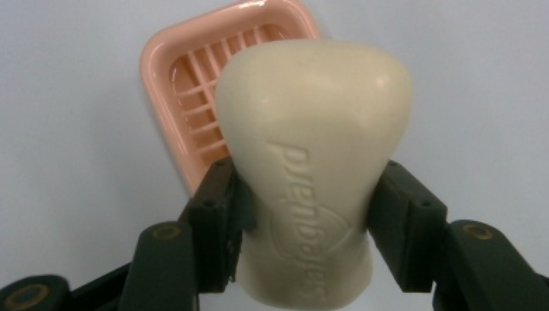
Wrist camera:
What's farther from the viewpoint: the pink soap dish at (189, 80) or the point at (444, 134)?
the point at (444, 134)
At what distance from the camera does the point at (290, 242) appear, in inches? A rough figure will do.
3 in
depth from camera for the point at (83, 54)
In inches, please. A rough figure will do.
6 in
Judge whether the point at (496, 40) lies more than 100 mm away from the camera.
yes
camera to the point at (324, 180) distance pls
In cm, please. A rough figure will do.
8 cm
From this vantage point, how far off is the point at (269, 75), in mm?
76 mm
